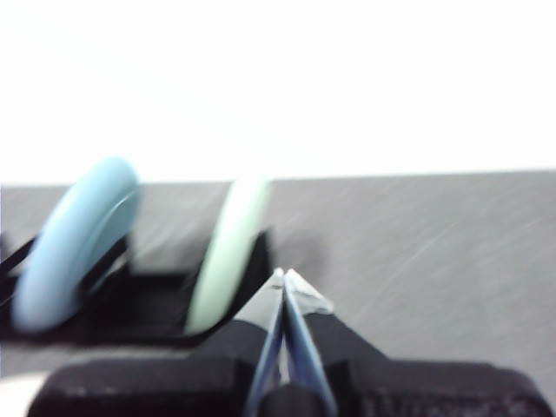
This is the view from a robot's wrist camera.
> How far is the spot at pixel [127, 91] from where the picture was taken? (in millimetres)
Relative to the camera, the spot at pixel [127, 91] sits at a depth of 788 millimetres.
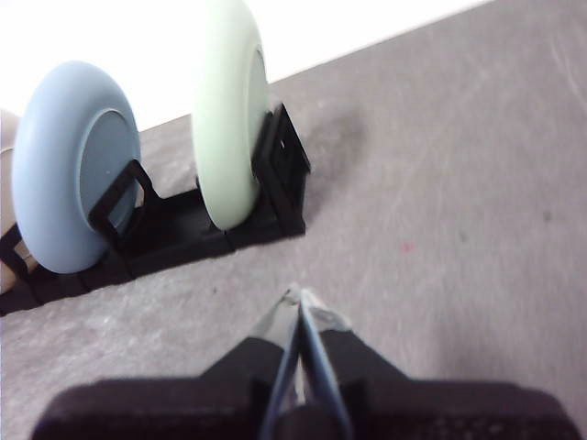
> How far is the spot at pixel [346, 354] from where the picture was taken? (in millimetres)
Relative to the camera, the spot at pixel [346, 354] sits at a depth of 89 millimetres.
